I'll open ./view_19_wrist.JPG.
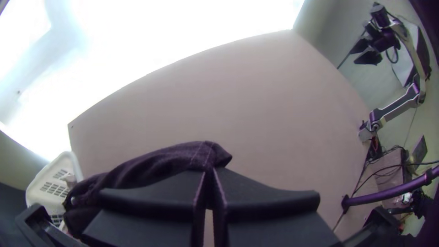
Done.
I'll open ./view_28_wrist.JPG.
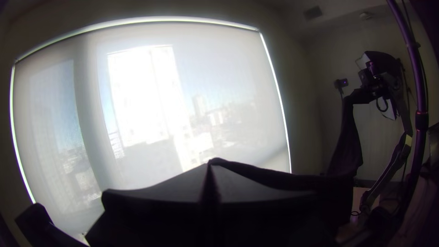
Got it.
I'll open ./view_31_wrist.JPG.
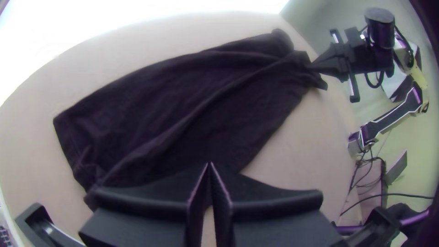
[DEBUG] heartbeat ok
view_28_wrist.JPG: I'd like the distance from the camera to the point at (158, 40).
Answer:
Roughly 769 mm.
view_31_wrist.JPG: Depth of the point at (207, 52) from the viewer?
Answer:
That's 313 mm.
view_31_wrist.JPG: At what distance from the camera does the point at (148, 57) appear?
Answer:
267 mm, roughly.
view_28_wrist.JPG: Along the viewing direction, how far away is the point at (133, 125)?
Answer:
About 698 mm from the camera.
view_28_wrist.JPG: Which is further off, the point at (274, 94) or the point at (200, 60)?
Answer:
Probably the point at (274, 94).
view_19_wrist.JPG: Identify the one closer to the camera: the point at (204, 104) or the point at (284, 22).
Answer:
The point at (204, 104) sits closer.
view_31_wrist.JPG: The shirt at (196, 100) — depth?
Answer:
266 mm, roughly.
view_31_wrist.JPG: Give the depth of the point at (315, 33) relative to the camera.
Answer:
The point at (315, 33) sits about 1276 mm away.
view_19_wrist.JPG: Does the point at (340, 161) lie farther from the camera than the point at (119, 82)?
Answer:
nope
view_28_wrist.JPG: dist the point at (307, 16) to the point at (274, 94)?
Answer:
It comes to 1235 mm.
